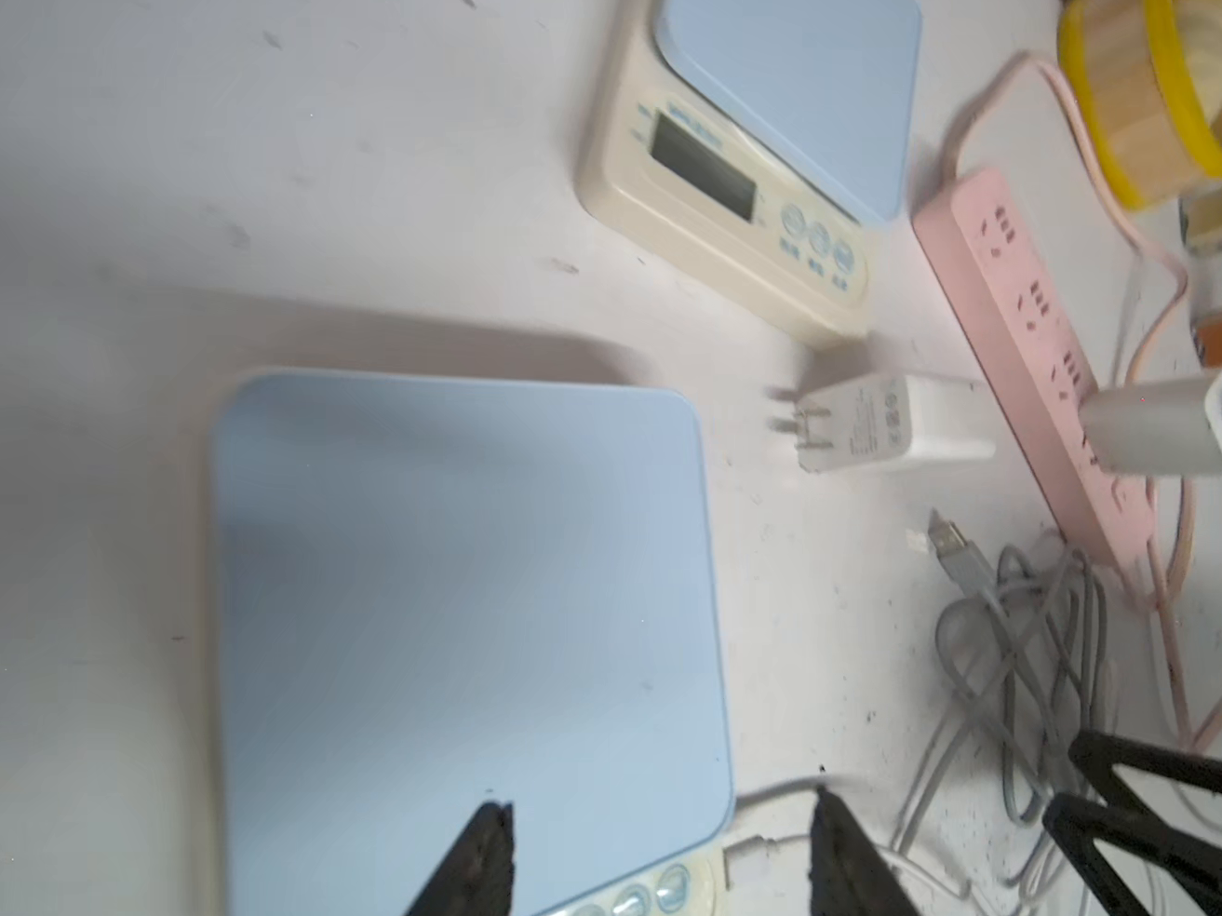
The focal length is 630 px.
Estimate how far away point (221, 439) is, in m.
0.13
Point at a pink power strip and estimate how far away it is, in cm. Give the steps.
Pixel: (979, 248)
Edge pixels: (951, 186), (1129, 568)
Size in pixels = √((1129 − 951)² + (568 − 186)²) = 421 px
Actual size ≈ 23.0 cm
Distance from the camera = focal length × actual size / size in pixels = 630 × 23.0 / 421 = 34.4 cm
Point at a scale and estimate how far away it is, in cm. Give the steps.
Pixel: (470, 647)
Edge pixels: (217, 707), (725, 717)
Size in pixels = √((725 − 217)² + (717 − 707)²) = 508 px
Actual size ≈ 12.6 cm
Distance from the camera = focal length × actual size / size in pixels = 630 × 12.6 / 508 = 15.6 cm
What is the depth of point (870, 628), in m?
0.28
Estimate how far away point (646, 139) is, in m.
0.21
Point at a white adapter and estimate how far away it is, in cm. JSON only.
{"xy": [886, 423], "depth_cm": 22.8}
